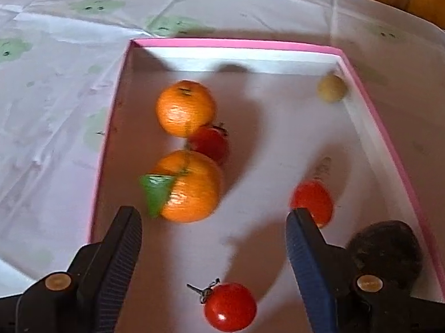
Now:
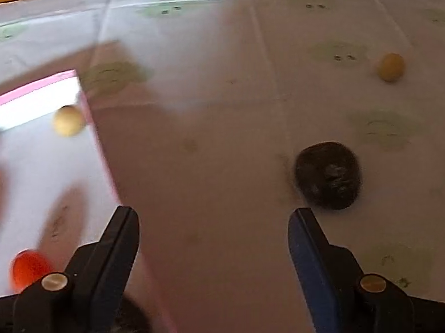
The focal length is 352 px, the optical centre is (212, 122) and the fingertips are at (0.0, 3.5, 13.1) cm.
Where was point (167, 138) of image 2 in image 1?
[403, 136]
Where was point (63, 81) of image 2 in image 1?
[330, 54]
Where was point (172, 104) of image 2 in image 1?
[402, 111]
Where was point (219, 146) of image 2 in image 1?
[436, 156]
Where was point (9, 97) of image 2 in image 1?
[270, 45]
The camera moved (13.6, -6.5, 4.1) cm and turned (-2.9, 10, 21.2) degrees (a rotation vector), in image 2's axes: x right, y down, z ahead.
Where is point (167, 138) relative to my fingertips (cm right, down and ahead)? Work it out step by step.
Same point in image 1: (403, 136)
Lens distortion: too large to triangulate
Depth: about 24.9 cm
Right of the camera = (x - centre x) * depth / focal length = (167 - 212) * 24.9 / 352 = -3.2 cm
Down from the camera = (y - centre y) * depth / focal length = (138 - 122) * 24.9 / 352 = 1.1 cm
From the fingertips = (right, down, depth) - fingertips = (-3.2, 1.1, 24.9) - (0.0, 3.5, 13.1) = (-3.2, -2.4, 11.8) cm
Between the fingers? no
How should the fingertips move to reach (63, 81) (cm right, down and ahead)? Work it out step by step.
Same point in image 1: (330, 54)
Lens distortion: too large to triangulate
Depth: about 25.2 cm
Right of the camera: about -11.4 cm
Down from the camera: about -3.2 cm
From the fingertips = (right, down, depth) - fingertips = (-11.4, -3.2, 25.2) - (0.0, 3.5, 13.1) = (-11.4, -6.7, 12.1) cm
Between the fingers? no
